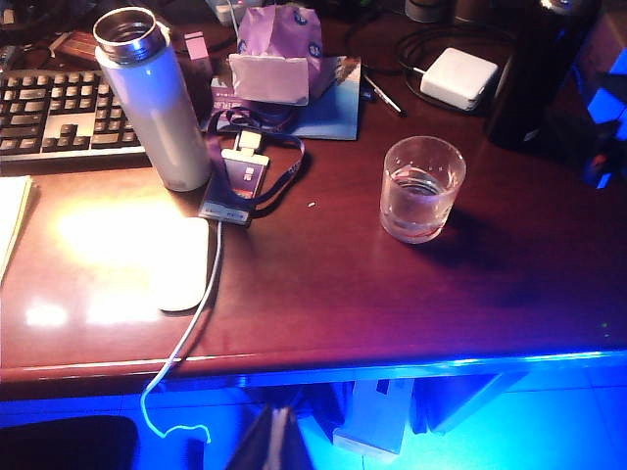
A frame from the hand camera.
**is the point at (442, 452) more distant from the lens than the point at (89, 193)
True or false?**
True.

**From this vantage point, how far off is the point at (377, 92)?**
Roughly 0.617 m.

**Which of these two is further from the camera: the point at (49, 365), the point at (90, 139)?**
The point at (90, 139).

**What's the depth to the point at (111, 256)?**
Roughly 0.499 m.

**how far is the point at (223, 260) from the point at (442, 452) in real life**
Roughly 1.021 m.

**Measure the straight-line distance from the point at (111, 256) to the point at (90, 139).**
Roughly 0.167 m.

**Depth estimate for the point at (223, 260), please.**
Roughly 0.492 m.

